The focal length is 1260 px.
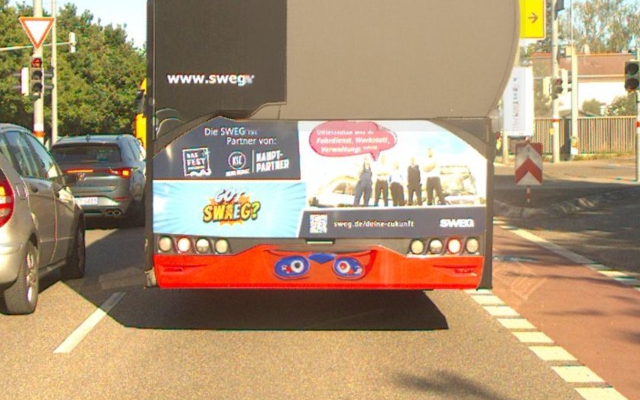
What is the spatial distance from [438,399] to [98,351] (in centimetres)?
269

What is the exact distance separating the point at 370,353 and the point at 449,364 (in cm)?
60

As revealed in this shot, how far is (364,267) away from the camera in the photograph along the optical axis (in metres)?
9.09

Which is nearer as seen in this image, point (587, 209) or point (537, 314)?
point (537, 314)

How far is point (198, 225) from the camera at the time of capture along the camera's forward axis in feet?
29.8

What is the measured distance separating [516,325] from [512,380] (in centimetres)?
223

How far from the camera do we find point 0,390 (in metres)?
7.68

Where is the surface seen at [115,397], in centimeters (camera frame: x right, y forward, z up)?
(-117, 733, -107)

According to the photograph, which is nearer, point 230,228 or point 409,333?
point 230,228

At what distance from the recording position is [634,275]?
44.8 feet

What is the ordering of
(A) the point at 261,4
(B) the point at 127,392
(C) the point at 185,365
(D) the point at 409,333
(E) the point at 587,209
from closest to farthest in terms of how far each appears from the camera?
1. (B) the point at 127,392
2. (C) the point at 185,365
3. (A) the point at 261,4
4. (D) the point at 409,333
5. (E) the point at 587,209

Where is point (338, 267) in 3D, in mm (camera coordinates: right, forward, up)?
(134, 9203, -464)

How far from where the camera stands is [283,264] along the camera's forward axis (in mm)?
9095

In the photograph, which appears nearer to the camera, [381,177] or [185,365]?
[185,365]

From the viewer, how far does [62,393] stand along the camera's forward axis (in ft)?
24.2

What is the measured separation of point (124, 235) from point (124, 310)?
7.91 meters

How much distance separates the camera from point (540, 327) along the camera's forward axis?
32.8 ft

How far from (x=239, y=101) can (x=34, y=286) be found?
2.86 metres

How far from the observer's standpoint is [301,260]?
30.1 ft

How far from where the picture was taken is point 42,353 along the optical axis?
886 cm

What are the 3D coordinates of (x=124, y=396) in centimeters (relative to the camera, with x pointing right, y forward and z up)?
(-112, 735, -108)

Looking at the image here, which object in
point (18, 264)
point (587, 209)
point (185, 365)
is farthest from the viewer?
point (587, 209)

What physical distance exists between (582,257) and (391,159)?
7073 millimetres
